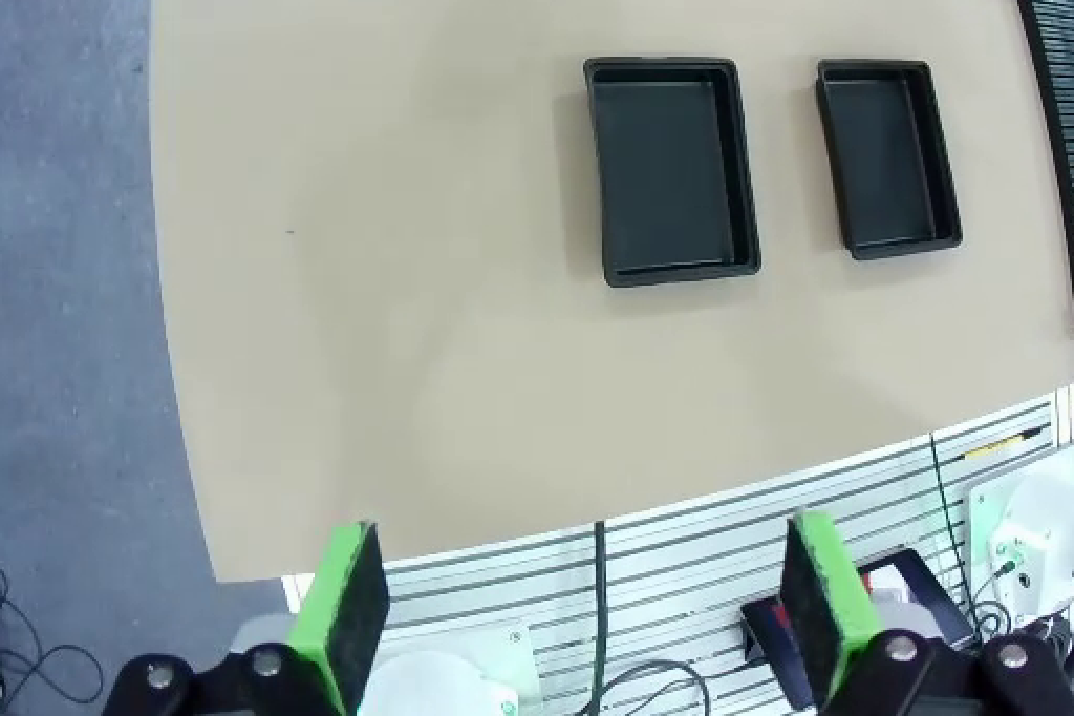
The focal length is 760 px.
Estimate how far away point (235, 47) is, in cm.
55.9
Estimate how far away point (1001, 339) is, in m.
0.733
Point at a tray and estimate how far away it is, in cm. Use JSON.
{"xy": [678, 213], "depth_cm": 64.6}
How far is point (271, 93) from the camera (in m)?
0.566
